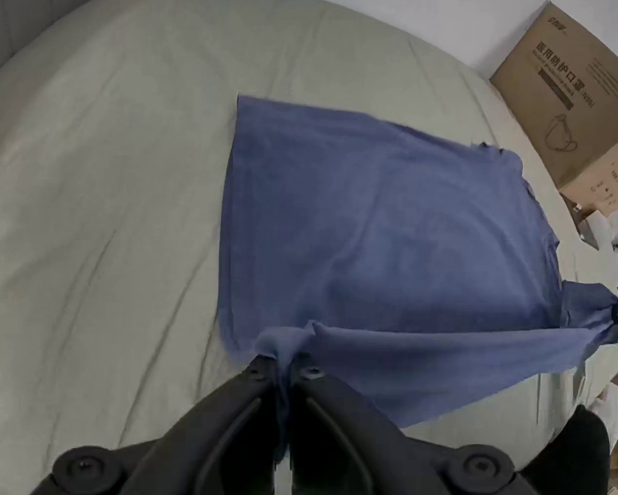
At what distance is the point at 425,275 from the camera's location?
296mm

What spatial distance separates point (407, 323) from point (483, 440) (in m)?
0.19

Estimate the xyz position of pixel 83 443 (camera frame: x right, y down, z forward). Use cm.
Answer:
(-16.5, 15.2, 12.8)

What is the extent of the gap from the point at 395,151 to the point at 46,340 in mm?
457

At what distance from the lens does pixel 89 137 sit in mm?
234

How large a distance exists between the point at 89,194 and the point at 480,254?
0.48 metres

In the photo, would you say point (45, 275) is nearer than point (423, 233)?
Yes

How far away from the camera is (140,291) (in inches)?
7.68

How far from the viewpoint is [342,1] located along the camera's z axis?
682 mm

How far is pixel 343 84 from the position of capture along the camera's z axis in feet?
1.37

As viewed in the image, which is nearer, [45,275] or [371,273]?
[45,275]

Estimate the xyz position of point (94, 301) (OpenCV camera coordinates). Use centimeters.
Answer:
(-17.1, 4.5, 17.7)

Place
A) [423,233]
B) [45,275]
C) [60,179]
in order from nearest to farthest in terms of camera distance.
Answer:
[45,275] < [60,179] < [423,233]

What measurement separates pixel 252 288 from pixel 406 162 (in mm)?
283

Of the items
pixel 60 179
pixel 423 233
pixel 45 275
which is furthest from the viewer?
pixel 423 233

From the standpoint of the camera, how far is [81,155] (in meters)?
0.22

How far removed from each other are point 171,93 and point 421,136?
381mm

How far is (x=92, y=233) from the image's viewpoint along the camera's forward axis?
19.8cm

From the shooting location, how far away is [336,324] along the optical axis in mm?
238

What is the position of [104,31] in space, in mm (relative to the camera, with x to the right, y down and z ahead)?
(-380, -418, 325)

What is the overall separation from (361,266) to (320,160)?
0.438 feet

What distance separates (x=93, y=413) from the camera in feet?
0.47

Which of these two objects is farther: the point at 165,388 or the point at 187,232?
the point at 187,232
